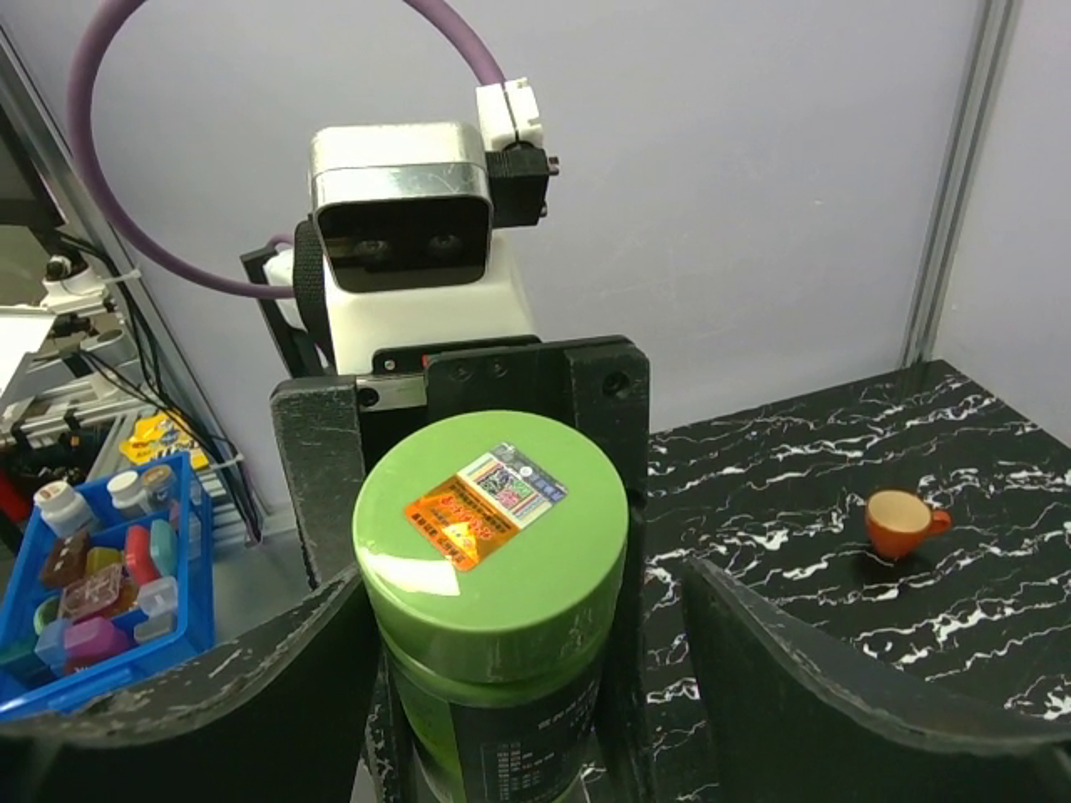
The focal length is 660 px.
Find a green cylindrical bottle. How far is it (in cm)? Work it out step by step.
Pixel: (492, 517)
Edges: (374, 607), (613, 607)
Size in pixels = 613 − 374 = 239 px
True size ≈ 4.0 cm
Depth = focal length × true size / size in pixels = 660 × 4.0 / 239 = 11.0 cm
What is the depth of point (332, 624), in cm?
10.6
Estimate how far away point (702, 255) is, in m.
0.877
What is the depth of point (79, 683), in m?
0.582
